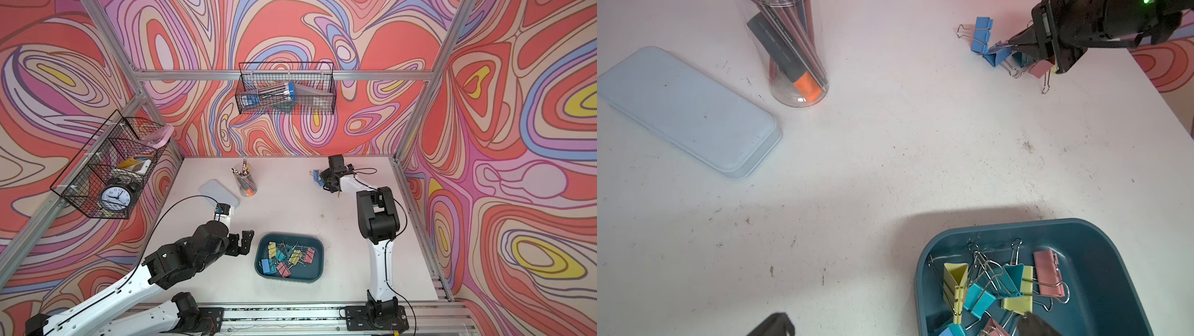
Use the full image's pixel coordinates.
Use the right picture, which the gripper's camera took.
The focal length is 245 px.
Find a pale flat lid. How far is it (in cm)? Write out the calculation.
Pixel: (686, 111)
Edge pixels: (667, 141), (707, 76)
Size in the image = √((707 − 667)² + (141 − 76)²) = 76 px
Actual size ≈ 9.2 cm
Depth = focal length × actual size ÷ size in the image = 245 × 9.2 ÷ 76 = 29.7 cm
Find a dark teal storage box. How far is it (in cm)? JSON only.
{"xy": [1110, 316], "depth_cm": 28.8}
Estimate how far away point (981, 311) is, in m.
0.280
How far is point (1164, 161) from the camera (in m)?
0.449
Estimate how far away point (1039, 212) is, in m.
0.362
